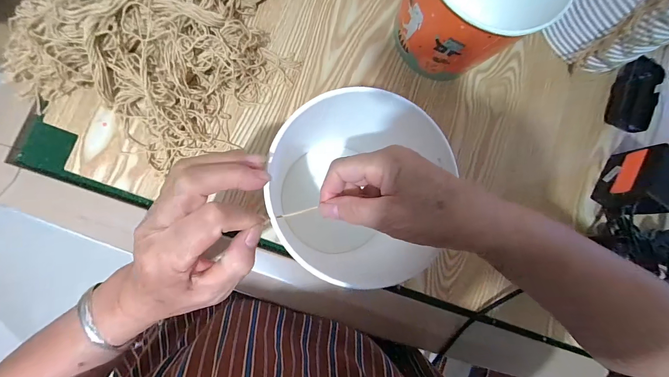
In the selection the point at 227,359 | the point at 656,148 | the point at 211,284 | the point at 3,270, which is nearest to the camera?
the point at 211,284

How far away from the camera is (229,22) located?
32.9cm

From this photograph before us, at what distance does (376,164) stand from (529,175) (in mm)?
331

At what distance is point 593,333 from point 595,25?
1.242 feet

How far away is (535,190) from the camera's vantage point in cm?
43.4

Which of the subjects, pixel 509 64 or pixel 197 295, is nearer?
pixel 197 295

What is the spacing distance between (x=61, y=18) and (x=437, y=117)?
0.444 metres

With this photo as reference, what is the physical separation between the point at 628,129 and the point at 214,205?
59.0 centimetres

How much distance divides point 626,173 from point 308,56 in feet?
1.474

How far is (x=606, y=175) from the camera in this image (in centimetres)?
43.5

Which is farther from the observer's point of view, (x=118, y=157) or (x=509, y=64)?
(x=509, y=64)

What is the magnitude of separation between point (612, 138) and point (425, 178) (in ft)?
1.481

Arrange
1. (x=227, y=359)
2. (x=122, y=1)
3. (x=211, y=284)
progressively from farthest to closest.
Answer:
(x=122, y=1) > (x=227, y=359) > (x=211, y=284)

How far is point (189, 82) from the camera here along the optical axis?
0.366m

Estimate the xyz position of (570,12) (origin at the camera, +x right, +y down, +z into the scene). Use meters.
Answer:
(0.315, -0.235, 0.406)

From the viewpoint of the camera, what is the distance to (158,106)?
339 mm

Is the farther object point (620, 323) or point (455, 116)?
point (455, 116)

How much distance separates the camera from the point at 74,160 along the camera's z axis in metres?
0.347

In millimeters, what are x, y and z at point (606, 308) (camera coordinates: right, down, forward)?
(199, 88, 222)

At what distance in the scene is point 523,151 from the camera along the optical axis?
430mm

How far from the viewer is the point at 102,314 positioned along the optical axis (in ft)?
0.752

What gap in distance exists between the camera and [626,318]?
0.216 metres

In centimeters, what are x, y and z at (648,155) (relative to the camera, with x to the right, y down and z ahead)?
(40.8, -4.3, 39.4)
